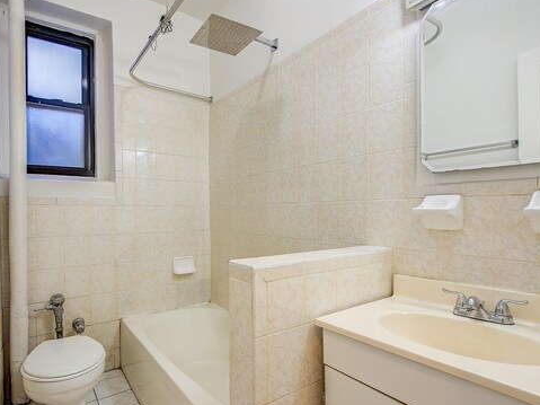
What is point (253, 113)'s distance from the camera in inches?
87.5

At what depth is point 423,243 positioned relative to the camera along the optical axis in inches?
52.6

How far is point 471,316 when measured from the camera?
3.66 ft

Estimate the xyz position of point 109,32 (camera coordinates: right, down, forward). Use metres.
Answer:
(-1.23, -1.30, 2.31)

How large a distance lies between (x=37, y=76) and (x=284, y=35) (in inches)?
71.1

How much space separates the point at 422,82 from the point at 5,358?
2769 mm

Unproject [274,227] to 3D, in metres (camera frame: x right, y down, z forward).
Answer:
(0.02, 0.17, 2.03)

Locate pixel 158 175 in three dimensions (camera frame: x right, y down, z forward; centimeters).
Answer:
(-91, -22, 241)

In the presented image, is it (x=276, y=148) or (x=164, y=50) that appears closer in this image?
(x=276, y=148)

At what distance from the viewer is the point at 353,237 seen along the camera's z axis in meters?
1.58

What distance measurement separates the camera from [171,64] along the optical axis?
2504mm

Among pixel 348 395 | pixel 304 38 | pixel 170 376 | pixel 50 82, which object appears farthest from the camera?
pixel 50 82

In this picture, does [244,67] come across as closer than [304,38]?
No

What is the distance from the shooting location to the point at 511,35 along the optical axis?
1.15 meters

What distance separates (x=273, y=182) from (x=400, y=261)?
947mm

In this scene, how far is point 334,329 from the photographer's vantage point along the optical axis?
3.36 feet

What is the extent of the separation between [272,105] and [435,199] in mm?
1206

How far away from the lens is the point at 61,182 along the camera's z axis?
2.04 meters

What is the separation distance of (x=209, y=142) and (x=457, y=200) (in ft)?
6.61

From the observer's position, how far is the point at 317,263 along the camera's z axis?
110 cm

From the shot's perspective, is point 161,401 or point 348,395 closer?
point 348,395

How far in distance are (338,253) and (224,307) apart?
1523 millimetres

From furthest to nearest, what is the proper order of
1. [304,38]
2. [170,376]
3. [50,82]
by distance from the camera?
[50,82]
[304,38]
[170,376]
